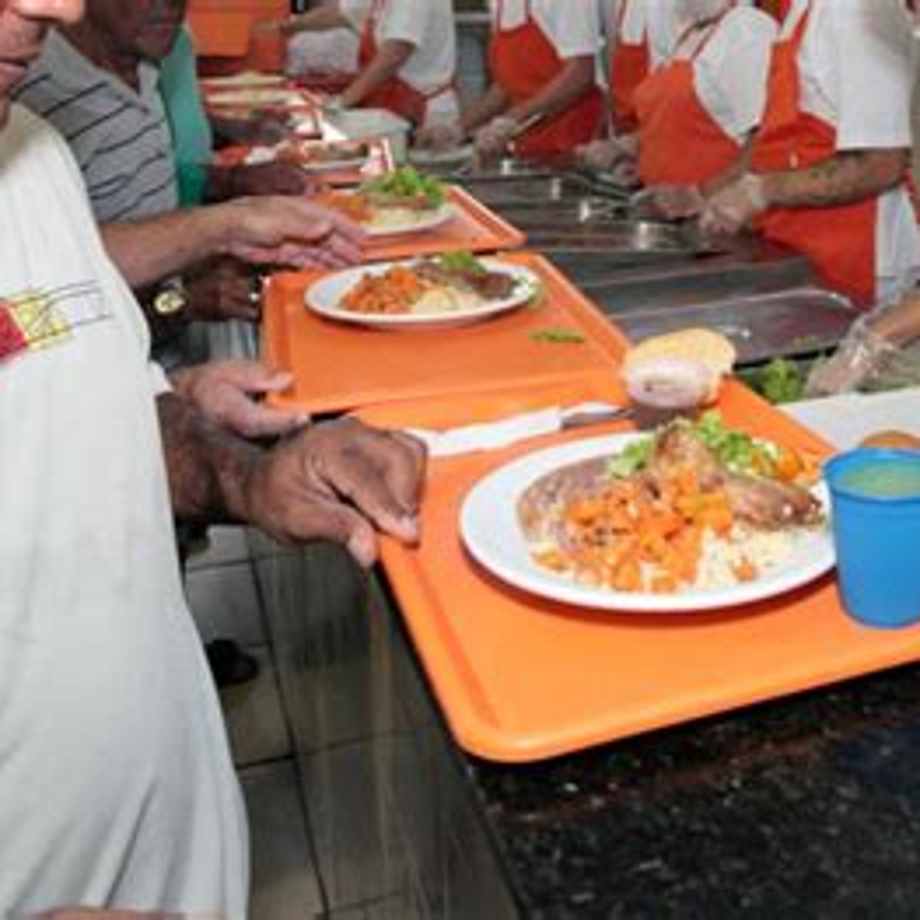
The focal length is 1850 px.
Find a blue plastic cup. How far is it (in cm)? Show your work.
Pixel: (886, 533)
Opposite edges: (886, 449), (886, 627)
Size in the image = 627 − 449 = 178 px
Real size ≈ 11.0 cm
Distance from the camera = focal length × real size ÷ size in the image = 1850 × 11.0 ÷ 178 = 114.3 cm
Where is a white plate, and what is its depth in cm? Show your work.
Pixel: (526, 575)
Opposite edges: (460, 515), (830, 568)
Size in the image = √((830 − 460)² + (568 − 515)²) = 374 px
Real size ≈ 26.0 cm
Distance from the camera = focal length × real size ÷ size in the image = 1850 × 26.0 ÷ 374 = 128.6 cm
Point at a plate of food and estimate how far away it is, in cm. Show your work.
Pixel: (655, 519)
Opposite edges: (460, 526), (827, 512)
Size in the image = √((827 − 460)² + (526 − 512)²) = 367 px
Real size ≈ 24.8 cm
Distance from the camera = focal length × real size ÷ size in the image = 1850 × 24.8 ÷ 367 = 125.0 cm
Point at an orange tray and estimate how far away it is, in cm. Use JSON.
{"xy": [641, 659], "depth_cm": 114.4}
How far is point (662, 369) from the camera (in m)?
1.555
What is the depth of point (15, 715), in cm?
124.8
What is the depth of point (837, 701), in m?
1.132
